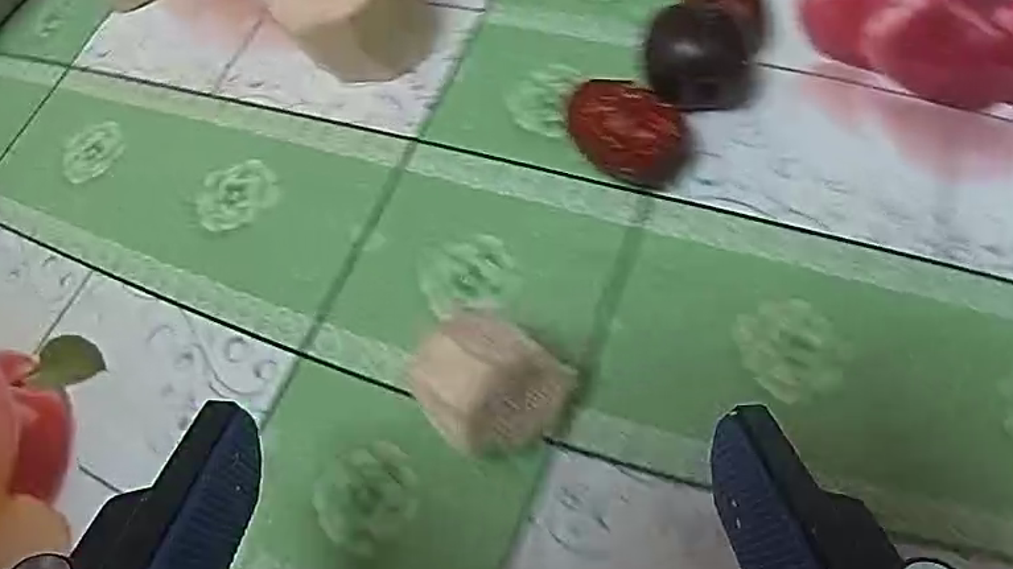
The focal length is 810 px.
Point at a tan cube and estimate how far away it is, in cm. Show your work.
Pixel: (494, 382)
Edge pixels: (444, 441), (528, 333)
Size in pixels = √((528 - 444)² + (441 - 333)²) = 137 px
Actual size ≈ 2.4 cm
Distance from the camera = focal length × actual size / size in pixels = 810 × 2.4 / 137 = 14.2 cm
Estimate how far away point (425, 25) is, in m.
0.21
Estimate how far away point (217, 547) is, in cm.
9.4
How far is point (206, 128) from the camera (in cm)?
21.4
